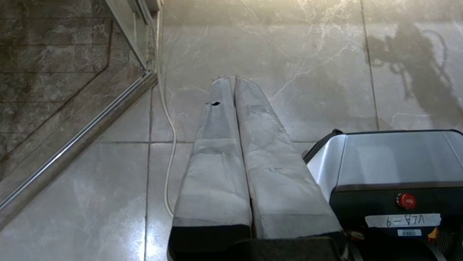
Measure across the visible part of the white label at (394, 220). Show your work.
Actual span ≈ 12.6 cm
Edge pixels: (366, 221), (441, 219)
Span in pixels = √((441 − 366)² + (221 − 219)²) = 75 px
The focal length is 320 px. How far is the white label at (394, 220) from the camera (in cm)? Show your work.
Depth = focal length × actual span ÷ span in pixels = 320 × 12.6 ÷ 75 = 53.8 cm
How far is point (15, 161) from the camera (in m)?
0.783
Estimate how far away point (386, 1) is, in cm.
90.1
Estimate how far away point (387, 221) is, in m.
0.543
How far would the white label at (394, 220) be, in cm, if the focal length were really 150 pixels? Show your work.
Depth = focal length × actual span ÷ span in pixels = 150 × 12.6 ÷ 75 = 25.2 cm
